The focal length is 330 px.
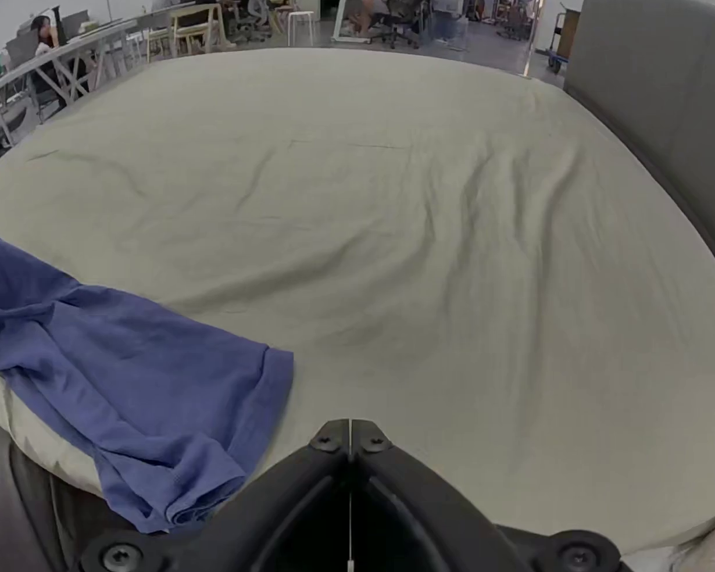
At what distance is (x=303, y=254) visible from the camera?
35.0cm

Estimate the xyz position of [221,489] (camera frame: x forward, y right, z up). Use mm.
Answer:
(193, -95, -145)

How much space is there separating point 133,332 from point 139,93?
0.969m

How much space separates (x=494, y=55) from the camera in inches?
160.06

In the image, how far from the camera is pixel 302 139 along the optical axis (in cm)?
53.0

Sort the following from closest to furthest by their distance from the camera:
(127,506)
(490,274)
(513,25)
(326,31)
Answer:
(127,506) → (490,274) → (326,31) → (513,25)

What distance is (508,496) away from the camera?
0.203 meters

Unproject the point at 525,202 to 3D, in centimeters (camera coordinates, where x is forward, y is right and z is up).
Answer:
(44.3, 25.2, 12.3)

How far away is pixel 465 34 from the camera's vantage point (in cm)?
450.3

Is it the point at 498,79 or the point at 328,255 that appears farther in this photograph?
the point at 498,79

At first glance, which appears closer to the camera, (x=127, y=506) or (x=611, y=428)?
(x=127, y=506)

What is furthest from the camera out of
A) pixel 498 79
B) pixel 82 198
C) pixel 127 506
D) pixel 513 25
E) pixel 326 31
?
pixel 513 25

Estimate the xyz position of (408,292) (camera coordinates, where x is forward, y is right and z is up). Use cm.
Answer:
(32.5, 5.0, -0.6)

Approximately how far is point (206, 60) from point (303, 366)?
1.346 meters

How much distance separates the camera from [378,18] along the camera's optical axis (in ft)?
10.717

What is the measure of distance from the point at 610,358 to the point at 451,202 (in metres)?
0.278

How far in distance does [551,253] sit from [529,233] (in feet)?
0.131

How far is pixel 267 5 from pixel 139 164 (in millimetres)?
4748

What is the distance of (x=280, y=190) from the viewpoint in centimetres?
42.7

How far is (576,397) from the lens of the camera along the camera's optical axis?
25.5 cm

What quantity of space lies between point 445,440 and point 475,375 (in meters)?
0.064

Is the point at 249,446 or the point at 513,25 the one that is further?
the point at 513,25

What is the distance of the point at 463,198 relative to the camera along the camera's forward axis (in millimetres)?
433
